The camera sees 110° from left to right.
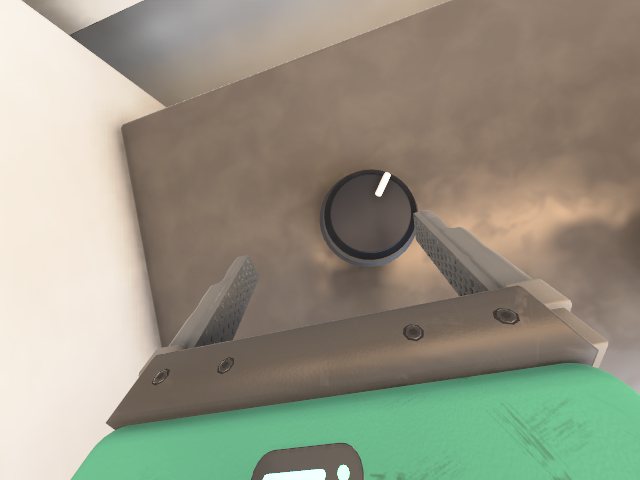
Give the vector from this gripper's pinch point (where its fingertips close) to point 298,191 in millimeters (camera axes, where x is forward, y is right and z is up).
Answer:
(119, -33, 63)

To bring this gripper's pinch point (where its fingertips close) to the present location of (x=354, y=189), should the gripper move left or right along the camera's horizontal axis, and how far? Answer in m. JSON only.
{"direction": "right", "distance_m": 0.025}

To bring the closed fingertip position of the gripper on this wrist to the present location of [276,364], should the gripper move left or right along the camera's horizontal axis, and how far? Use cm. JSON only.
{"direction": "left", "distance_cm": 1.8}

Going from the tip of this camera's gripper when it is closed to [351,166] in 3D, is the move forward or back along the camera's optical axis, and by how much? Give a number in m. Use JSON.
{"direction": "forward", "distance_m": 0.110}

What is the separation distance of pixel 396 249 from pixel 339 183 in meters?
0.081

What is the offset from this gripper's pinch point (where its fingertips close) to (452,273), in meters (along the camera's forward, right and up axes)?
(-0.051, 0.053, -0.010)

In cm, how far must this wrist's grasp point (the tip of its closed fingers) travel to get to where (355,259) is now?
9.5

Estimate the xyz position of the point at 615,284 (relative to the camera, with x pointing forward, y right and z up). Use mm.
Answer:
(219, 286, -43)

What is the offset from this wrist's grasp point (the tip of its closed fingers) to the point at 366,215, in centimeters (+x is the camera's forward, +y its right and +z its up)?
(5.3, 3.5, 2.7)

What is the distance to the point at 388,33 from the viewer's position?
26.0 centimetres

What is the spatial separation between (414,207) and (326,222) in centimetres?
8.1

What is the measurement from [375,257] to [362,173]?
7.9cm

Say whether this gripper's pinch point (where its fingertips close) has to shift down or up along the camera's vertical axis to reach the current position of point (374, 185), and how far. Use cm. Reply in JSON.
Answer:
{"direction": "up", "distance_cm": 5.4}

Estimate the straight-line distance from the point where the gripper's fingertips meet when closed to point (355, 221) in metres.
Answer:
0.064

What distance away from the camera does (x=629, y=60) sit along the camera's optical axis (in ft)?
0.730

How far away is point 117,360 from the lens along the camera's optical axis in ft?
0.814

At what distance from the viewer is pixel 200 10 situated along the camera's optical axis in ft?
1.473

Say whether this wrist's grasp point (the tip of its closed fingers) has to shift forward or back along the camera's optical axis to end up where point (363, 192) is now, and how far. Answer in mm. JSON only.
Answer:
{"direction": "forward", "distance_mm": 54}

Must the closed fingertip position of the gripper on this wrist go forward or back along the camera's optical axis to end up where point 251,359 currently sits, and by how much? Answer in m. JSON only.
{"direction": "back", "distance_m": 0.091}

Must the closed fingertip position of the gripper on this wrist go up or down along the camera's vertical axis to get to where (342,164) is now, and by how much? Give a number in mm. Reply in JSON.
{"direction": "up", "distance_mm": 93}
